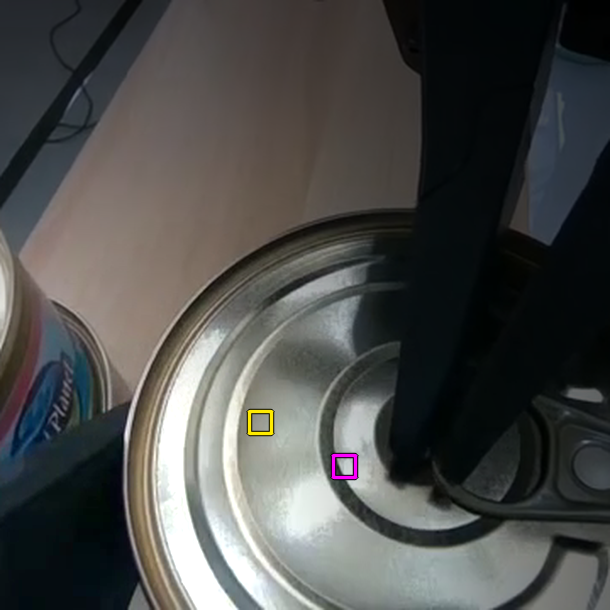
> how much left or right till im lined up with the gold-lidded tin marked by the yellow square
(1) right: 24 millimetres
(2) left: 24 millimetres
(2) left: 24 millimetres
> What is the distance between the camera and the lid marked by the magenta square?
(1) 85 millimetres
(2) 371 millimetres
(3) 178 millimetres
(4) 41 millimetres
(1) 85 millimetres
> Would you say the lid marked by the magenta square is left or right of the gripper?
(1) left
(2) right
(1) left
